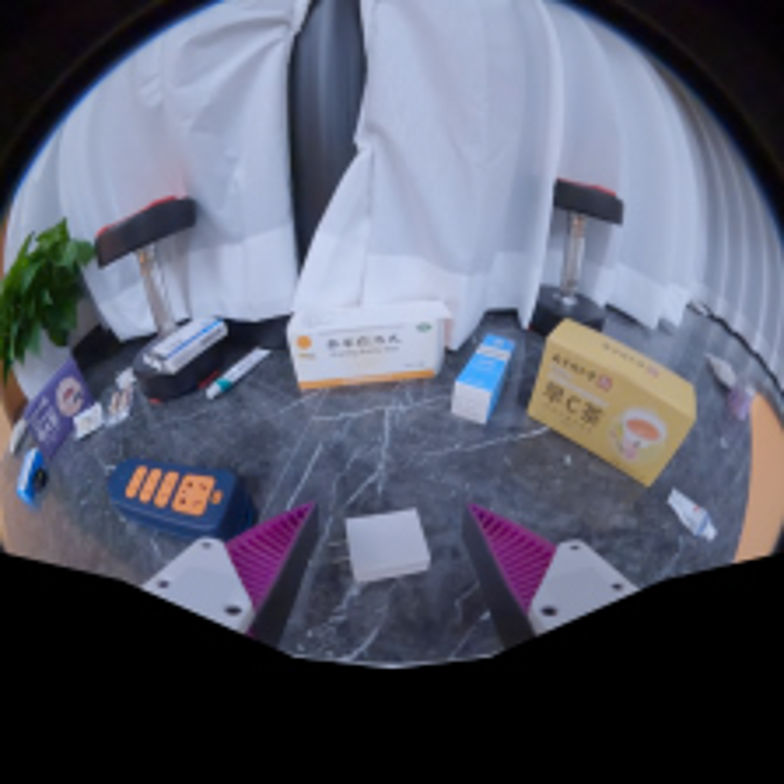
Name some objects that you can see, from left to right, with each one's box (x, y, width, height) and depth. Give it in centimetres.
- blue white box: [144, 318, 84, 56]; 30.3 cm
- white tube: [206, 350, 64, 49]; 41.8 cm
- white orange medicine box: [287, 301, 165, 87]; 33.2 cm
- white square box: [346, 511, 84, 70]; 18.5 cm
- blue white box: [452, 336, 62, 88]; 29.3 cm
- yellow tea box: [528, 322, 168, 164]; 23.9 cm
- black lamp: [532, 178, 91, 158]; 30.1 cm

